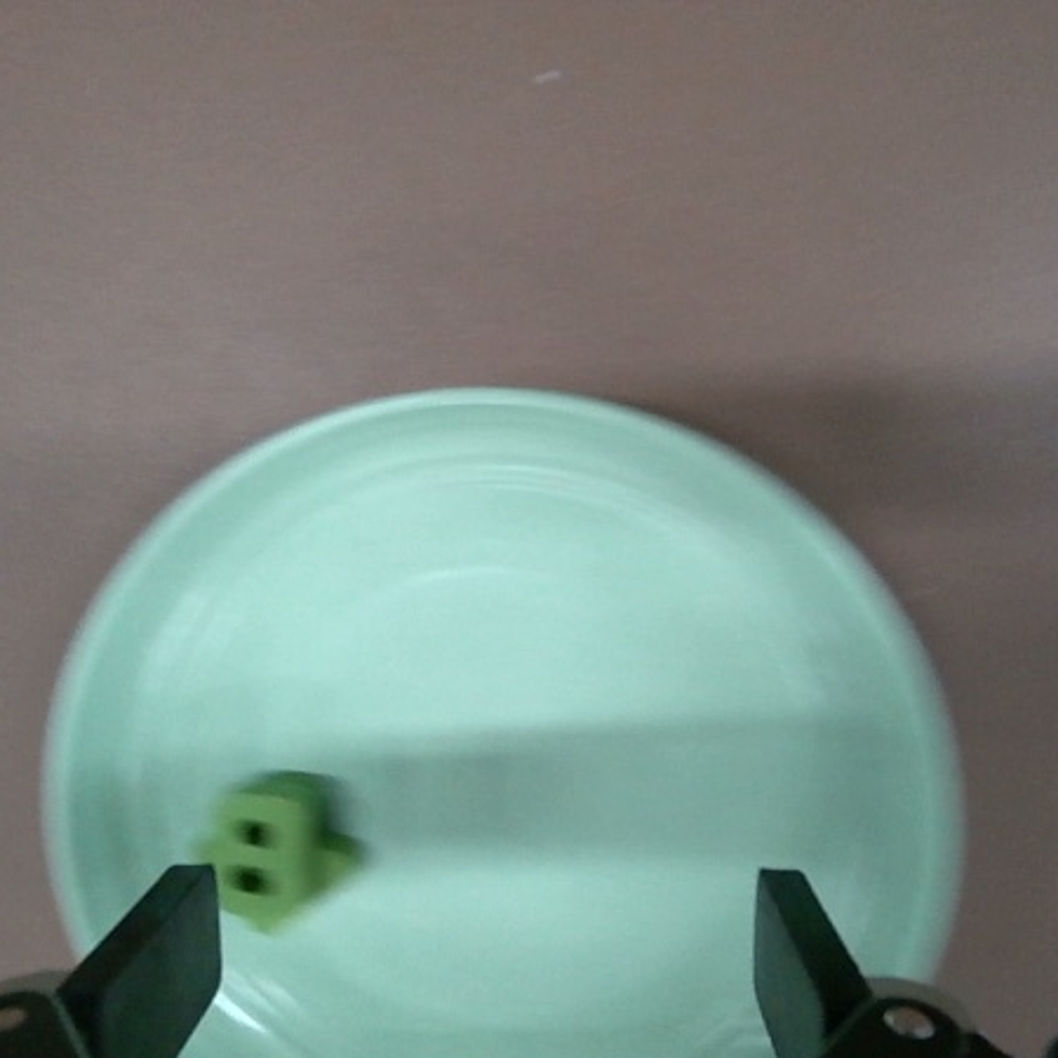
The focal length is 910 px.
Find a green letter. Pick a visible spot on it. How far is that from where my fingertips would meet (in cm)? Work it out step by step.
Where the fingertips would meet: pixel (486, 918), depth ≈ 16.4 cm
Green letter: pixel (278, 847), depth ≈ 21.1 cm
Forward = object depth − fingertip depth = 21.1 − 16.4 = 4.7 cm
Right of the fingertips ≈ -5.1 cm
Down from the fingertips ≈ 0.1 cm
Distance = √(forward² + right² + down²) = √(4.7² + (-5.1)² + 0.1²) = 6.9 cm
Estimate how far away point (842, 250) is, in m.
0.20
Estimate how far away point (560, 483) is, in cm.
20.4
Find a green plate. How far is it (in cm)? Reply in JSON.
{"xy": [819, 610], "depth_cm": 19.7}
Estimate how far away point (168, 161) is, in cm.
20.5
